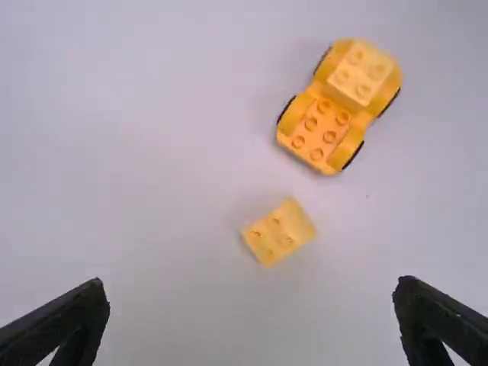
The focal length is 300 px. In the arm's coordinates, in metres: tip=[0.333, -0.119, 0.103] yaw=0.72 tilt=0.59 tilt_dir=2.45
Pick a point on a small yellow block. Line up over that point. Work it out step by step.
Small yellow block: pixel (277, 235)
Spot straight below the gripper: (269, 255)
Offset right in the picture ≈ 0.005 m
Offset up in the picture ≈ 0.014 m
Picture right, in the arm's axes = (cos(yaw), sin(yaw)) = (cos(0.72), sin(0.72)) = (0.752, 0.659)
Picture up, in the arm's axes = (-sin(yaw), cos(yaw)) = (-0.659, 0.752)
Move = offset right × picture right + offset up × picture up = 0.005 × (0.752, 0.659) + 0.014 × (-0.659, 0.752) = (-0.005, 0.014) m
New position = tip + move = (0.333, -0.119) + (-0.005, 0.014) = (0.328, -0.105) m
Length of the move = √((-0.005)² + 0.014²) = 0.015 m
Lined up before the move (within 0.02 m)? 0.015 < 0.02, so yes
